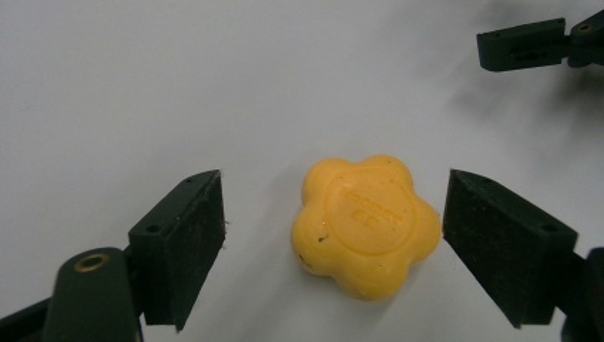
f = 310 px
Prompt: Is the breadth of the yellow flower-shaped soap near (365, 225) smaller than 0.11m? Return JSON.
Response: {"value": true}

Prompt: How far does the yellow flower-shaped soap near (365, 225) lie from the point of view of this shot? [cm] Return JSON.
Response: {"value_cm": 12.5}

